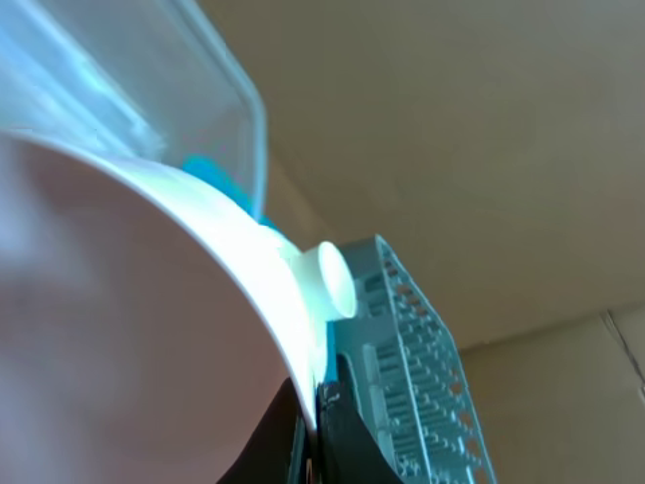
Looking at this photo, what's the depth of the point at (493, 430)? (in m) 1.112 m.
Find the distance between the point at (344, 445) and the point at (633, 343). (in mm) 1291 mm.
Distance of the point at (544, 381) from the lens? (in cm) 112.4 cm.
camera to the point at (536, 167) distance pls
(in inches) 28.5 in.
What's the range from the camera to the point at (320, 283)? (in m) 0.395 m.
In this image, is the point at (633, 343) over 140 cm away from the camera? No.
